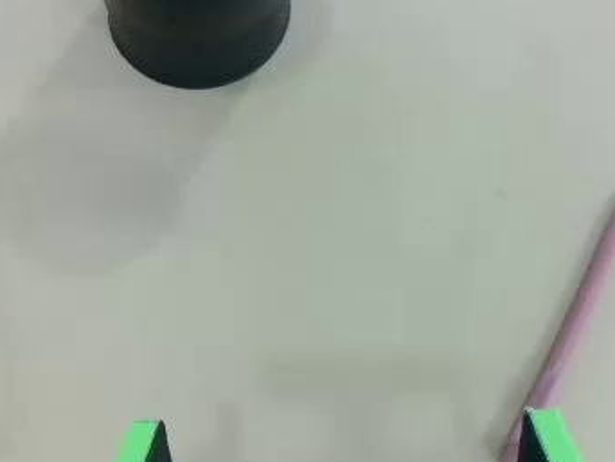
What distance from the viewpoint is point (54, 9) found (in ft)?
0.905

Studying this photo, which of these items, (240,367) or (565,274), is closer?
(240,367)

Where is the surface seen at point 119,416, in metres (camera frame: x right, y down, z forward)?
(-0.077, 0.075, 0.251)

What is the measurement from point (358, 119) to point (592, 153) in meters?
0.116

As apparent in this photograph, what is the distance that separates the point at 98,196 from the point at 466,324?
0.166 metres

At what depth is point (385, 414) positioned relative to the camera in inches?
10.39

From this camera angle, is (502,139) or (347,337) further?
(502,139)

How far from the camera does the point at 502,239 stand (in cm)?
28.2

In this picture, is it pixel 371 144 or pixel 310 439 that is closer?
pixel 310 439

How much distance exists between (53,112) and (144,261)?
0.078 m

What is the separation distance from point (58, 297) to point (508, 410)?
198 mm

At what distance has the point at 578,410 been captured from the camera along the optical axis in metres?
0.273

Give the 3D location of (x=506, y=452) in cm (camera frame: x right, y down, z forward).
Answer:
(8.7, 9.7, 26.6)

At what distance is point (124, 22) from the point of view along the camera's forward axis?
9.39 inches

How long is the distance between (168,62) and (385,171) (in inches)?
4.06

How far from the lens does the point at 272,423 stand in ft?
0.846

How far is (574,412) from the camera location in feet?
0.896

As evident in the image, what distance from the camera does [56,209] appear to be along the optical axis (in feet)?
0.860

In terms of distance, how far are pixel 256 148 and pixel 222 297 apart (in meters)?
0.065

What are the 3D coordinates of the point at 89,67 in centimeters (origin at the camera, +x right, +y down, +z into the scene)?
(-9.7, -7.3, 27.3)

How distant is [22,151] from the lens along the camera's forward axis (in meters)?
0.264
